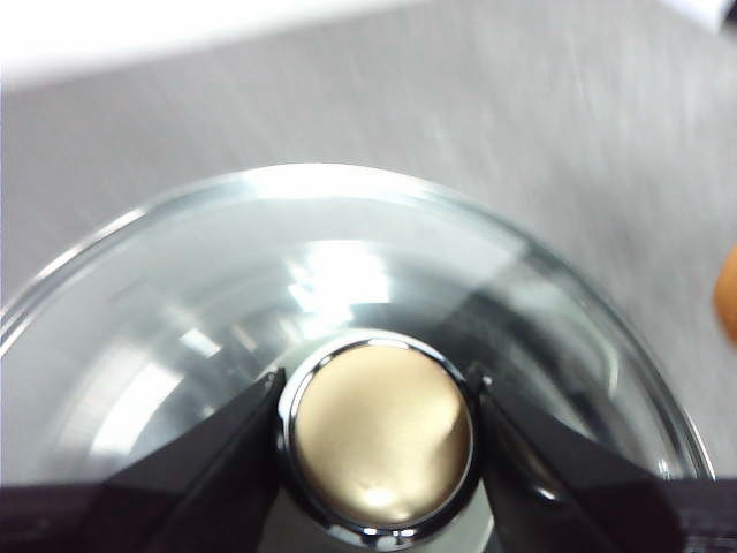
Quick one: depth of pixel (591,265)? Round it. 49 centimeters
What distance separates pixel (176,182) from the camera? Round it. 50 centimeters
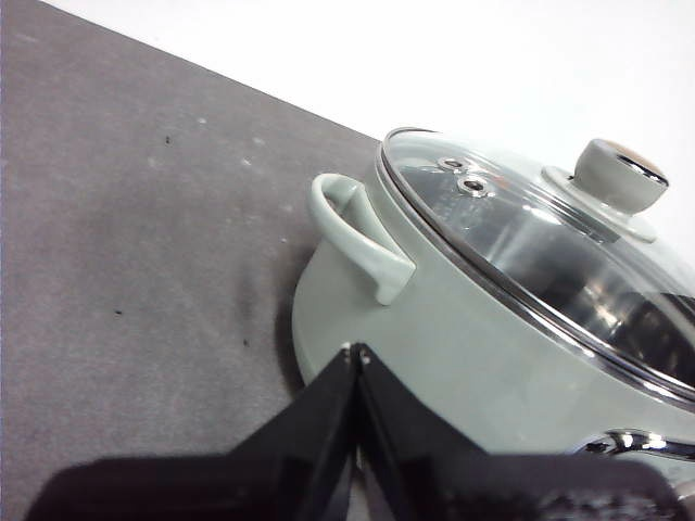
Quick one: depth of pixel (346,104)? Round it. 77 centimeters
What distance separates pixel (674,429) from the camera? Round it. 19 centimeters
